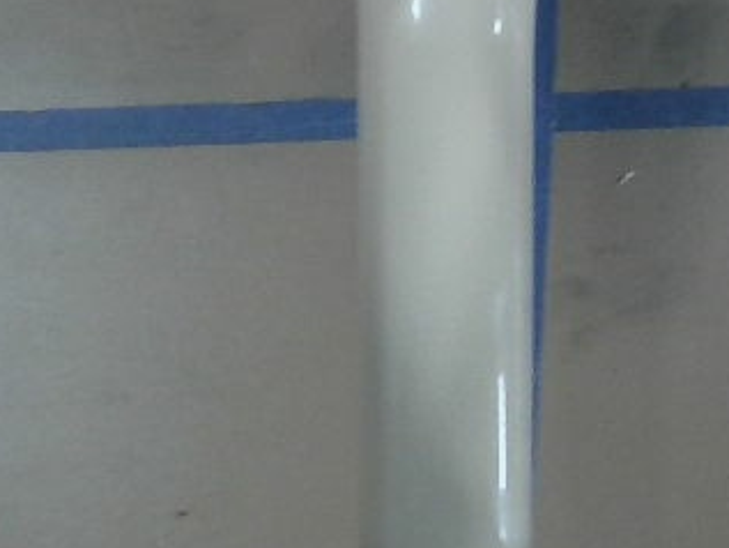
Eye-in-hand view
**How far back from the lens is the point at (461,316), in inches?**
5.3 inches from the camera.

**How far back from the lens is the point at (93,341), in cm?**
The camera is 27.2 centimetres from the point at (93,341).

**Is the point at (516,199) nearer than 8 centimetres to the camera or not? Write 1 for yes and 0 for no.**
0

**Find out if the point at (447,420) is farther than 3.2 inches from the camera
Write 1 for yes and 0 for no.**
1

